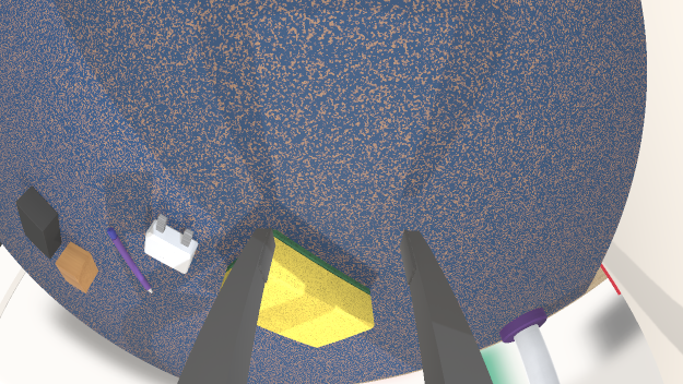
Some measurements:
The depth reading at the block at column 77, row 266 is 6.5 in.
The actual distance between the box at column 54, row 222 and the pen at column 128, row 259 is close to 4.6 in.
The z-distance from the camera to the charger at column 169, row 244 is 6.0 in.
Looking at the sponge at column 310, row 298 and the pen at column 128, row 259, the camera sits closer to the sponge.
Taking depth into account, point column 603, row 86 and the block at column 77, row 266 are 20.4 in apart.
